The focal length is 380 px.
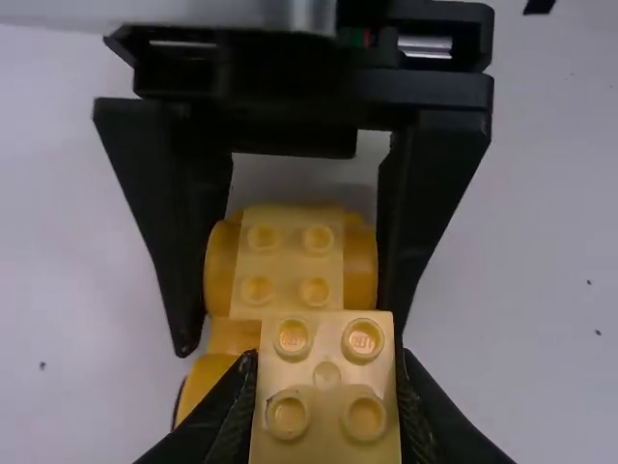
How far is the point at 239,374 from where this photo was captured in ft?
0.256

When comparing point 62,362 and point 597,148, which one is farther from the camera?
point 597,148

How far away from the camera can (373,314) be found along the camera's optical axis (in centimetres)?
9.1

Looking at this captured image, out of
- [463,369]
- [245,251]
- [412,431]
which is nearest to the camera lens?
[412,431]

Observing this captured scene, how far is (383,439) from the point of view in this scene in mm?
80

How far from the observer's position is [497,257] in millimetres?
157

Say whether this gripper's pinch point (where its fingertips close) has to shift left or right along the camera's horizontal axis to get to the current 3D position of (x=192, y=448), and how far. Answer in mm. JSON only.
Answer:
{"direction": "left", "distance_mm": 19}

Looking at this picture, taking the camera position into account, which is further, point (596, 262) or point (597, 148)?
point (597, 148)

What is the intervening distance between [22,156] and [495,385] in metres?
0.233

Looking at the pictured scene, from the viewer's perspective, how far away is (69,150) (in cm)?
18.4

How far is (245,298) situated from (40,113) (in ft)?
0.573

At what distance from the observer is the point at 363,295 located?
11.0 cm

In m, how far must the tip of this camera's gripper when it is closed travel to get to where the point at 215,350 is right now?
0.037

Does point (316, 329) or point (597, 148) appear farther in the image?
point (597, 148)

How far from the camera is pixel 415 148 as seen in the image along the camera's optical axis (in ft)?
0.298

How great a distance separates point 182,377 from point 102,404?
1.12 inches

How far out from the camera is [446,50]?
9.5cm

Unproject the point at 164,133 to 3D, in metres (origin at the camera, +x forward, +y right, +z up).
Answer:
(0.094, -0.038, 0.025)

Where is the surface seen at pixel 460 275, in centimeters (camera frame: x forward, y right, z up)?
(15.4, 5.8, -1.6)

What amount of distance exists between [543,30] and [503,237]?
152 mm

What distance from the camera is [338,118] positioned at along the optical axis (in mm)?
97

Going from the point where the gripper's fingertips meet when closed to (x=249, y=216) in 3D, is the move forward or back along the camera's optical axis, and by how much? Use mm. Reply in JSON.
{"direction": "forward", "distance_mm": 24}

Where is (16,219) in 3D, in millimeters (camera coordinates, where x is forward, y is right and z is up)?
(166, -134, 7)

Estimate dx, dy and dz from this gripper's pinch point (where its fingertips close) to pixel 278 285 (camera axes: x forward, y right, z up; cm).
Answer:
(1.2, -1.1, 2.0)

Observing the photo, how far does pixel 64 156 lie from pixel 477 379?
209 millimetres

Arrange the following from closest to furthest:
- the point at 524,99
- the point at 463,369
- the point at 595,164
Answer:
the point at 463,369 < the point at 595,164 < the point at 524,99
